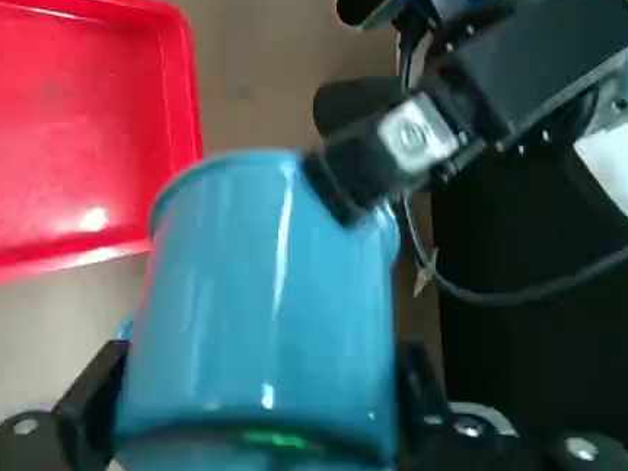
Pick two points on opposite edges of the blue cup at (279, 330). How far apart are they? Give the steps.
Actual size ≈ 6.1 cm
Edges: (135, 329), (393, 331)
Apparent size = √((393 - 135)² + (331 - 329)²) = 258 px
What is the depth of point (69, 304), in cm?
52.7
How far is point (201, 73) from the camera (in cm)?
68.8
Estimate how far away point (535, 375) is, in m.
1.089
